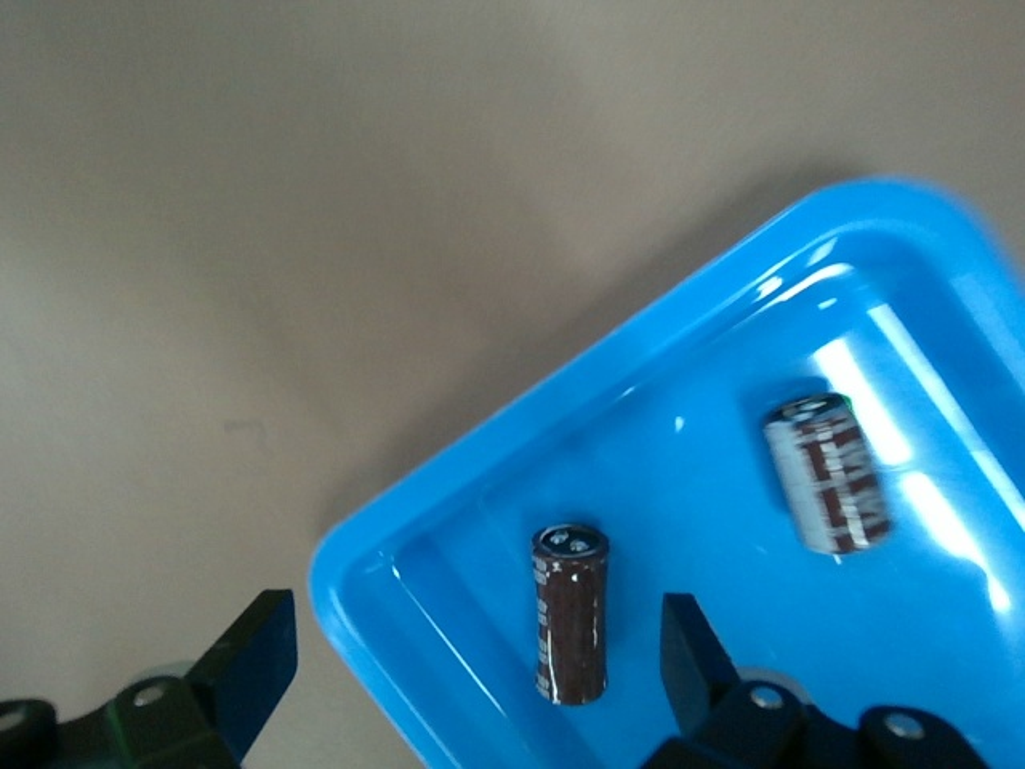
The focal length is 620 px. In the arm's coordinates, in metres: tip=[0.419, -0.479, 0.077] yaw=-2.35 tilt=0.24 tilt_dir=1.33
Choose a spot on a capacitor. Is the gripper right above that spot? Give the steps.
Capacitor: at (570, 551)
Going straight down, the gripper lands at: (536, 503)
Gap right in the picture ≈ 0.017 m
Gap up in the picture ≈ -0.007 m
Picture right, in the arm's axes = (cos(yaw), sin(yaw)) = (cos(-2.35), sin(-2.35)) = (-0.703, -0.711)
Picture up, in the arm's axes = (-sin(yaw), cos(yaw)) = (0.711, -0.703)
Move = gap right * picture right + gap up * picture up = 0.017 * (-0.703, -0.711) + (-0.007) * (0.711, -0.703) = (-0.017, -0.007) m
Goal = tip + move = (0.419, -0.479) + (-0.017, -0.007) = (0.402, -0.486) m
Distance to move = sqrt((-0.017)^2 + (-0.007)^2) = 0.018 m
Lined up (within 0.02 m)? 0.018 < 0.02, so yes
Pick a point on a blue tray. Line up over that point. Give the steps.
Blue tray: at (873, 295)
Going straight down, the gripper lands at: (536, 503)
Gap right in the picture ≈ 0.114 m
Gap up in the picture ≈ 0.081 m
Picture right, in the arm's axes = (cos(yaw), sin(yaw)) = (cos(-2.35), sin(-2.35)) = (-0.703, -0.711)
Picture up, in the arm's axes = (-sin(yaw), cos(yaw)) = (0.711, -0.703)
Move = gap right * picture right + gap up * picture up = 0.114 * (-0.703, -0.711) + 0.081 * (0.711, -0.703) = (-0.023, -0.138) m
Goal = tip + move = (0.419, -0.479) + (-0.023, -0.138) = (0.396, -0.617) m
Distance to move = sqrt((-0.023)^2 + (-0.138)^2) = 0.140 m
Already lined up (within 0.02 m)? 0.140 >= 0.02, so no
